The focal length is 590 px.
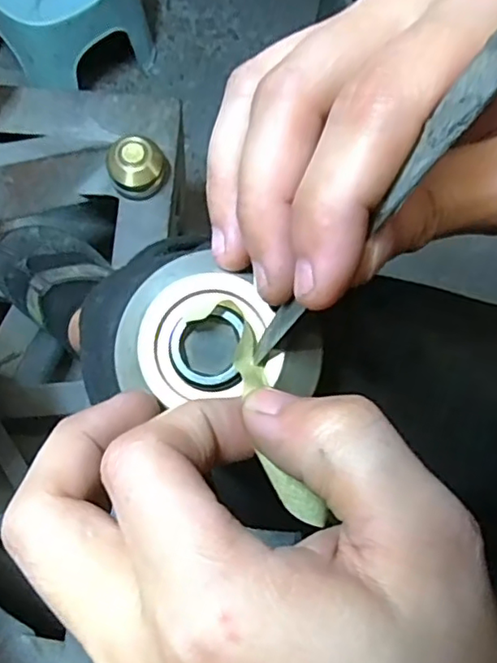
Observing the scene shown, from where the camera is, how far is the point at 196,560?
0.360 feet

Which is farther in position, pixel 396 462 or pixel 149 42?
pixel 149 42

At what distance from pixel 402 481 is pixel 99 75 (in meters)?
1.049

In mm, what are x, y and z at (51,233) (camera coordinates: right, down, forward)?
(-226, -111, 670)

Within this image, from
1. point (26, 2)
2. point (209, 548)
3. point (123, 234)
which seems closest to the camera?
point (209, 548)

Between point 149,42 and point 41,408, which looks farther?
point 149,42

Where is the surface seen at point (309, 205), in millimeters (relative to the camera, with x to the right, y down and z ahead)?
(13, -28, 138)

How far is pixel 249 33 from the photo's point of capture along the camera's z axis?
106.2cm

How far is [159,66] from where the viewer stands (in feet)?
3.415

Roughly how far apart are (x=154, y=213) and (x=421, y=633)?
618mm

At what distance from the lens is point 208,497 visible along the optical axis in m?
0.122

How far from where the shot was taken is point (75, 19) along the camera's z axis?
0.865 metres

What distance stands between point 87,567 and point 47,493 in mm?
20

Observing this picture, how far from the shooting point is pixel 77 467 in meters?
0.141

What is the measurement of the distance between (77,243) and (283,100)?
568mm

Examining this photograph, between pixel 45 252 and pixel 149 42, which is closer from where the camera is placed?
pixel 45 252

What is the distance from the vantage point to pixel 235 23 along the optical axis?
1060mm

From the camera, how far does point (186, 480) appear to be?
4.88 inches

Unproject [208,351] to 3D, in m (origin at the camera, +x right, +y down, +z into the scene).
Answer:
(-0.012, 0.006, 0.173)

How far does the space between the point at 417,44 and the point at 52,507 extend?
13.0 cm

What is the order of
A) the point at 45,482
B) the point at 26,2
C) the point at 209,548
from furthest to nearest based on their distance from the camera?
the point at 26,2
the point at 45,482
the point at 209,548

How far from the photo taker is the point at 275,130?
14.8 cm

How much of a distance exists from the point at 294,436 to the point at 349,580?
1.33 inches
